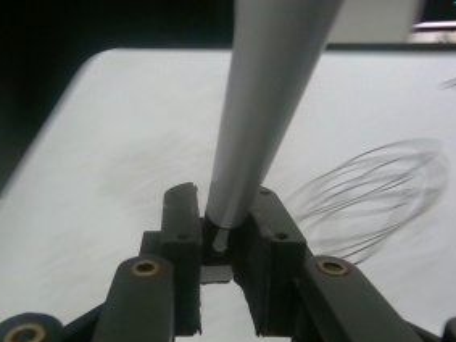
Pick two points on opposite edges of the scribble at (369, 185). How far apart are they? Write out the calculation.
True size ≈ 4.7 cm
Endpoints: (353, 158), (396, 229)
Apparent size = √((396 - 353)² + (229 - 158)²) = 83 px
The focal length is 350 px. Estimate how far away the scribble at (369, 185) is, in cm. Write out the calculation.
Distance from the camera = focal length · true size / apparent size = 350 · 4.7 / 83 = 19.8 cm
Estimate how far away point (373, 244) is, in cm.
17.9
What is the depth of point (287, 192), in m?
0.21
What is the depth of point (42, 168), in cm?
35.9
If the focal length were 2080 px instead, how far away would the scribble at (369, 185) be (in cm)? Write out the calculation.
Distance from the camera = focal length · true size / apparent size = 2080 · 4.7 / 83 = 117.8 cm
